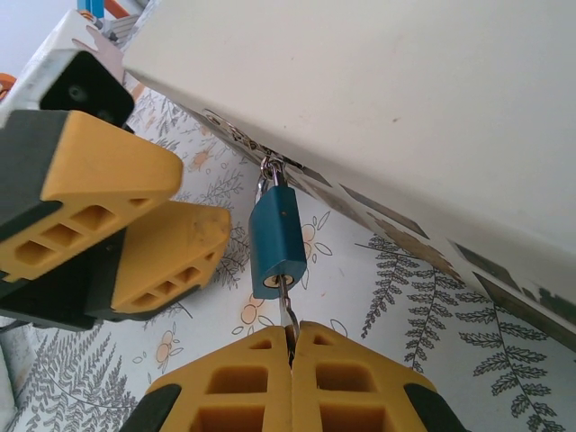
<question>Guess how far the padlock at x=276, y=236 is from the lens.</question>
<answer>9.3 cm</answer>
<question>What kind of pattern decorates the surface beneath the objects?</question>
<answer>Fern-like leaves and flowers</answer>
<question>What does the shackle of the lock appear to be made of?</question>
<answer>Shiny metal</answer>
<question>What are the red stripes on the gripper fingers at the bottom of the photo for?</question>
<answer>The gripper fingers at the bottom have no red stripes; they are plain yellow-orange with hollow openings.</answer>
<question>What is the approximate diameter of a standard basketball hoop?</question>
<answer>About 46 centimetres</answer>
